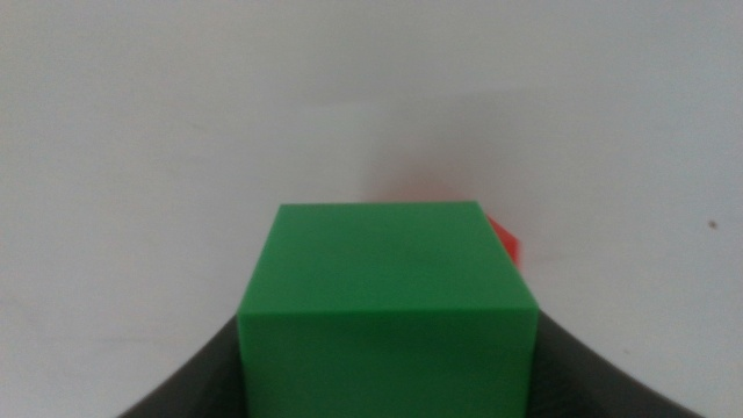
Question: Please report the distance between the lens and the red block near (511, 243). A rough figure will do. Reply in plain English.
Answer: About 21 centimeters.

